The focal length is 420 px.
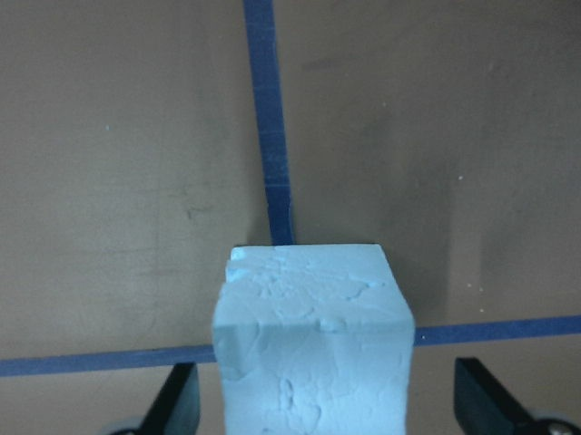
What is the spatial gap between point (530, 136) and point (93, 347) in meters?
0.20

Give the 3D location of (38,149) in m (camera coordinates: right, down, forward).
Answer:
(-0.096, -0.024, 0.157)

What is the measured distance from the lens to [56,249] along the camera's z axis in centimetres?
17.1

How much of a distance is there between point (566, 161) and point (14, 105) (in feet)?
0.67

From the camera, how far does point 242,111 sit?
0.15 meters

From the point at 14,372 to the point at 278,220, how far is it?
0.14m

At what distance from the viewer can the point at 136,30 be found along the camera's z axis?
0.14 meters

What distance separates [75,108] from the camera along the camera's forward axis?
151 mm

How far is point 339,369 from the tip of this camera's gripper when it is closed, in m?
0.04

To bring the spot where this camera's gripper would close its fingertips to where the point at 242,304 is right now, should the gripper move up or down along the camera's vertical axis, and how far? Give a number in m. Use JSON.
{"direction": "up", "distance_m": 0.033}

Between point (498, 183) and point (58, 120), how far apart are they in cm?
16.7

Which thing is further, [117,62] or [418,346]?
[418,346]

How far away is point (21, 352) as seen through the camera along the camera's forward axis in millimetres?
189

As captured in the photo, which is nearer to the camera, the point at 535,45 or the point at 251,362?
the point at 251,362

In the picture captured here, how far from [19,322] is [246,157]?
127mm

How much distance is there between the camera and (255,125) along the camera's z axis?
15.4 cm

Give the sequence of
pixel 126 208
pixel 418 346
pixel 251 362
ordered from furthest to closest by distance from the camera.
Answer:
pixel 418 346
pixel 126 208
pixel 251 362

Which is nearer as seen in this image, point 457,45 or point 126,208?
point 457,45

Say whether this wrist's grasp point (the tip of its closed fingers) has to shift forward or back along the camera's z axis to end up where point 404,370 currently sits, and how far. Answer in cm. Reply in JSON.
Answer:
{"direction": "back", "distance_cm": 3.7}

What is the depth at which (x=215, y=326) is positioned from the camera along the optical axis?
0.12 m

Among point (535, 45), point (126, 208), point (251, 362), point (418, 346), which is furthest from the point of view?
point (418, 346)

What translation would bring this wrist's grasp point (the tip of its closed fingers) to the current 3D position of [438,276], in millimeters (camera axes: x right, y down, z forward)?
(49, -34, 16)

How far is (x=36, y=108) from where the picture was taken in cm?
15.1

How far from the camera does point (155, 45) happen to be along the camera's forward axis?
144 mm

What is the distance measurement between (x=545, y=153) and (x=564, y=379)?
112 mm

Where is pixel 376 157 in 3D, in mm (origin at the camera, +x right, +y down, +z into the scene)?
(30, -22, 158)

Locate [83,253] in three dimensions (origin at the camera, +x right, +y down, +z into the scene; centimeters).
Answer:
(-8.7, 1.6, 17.2)
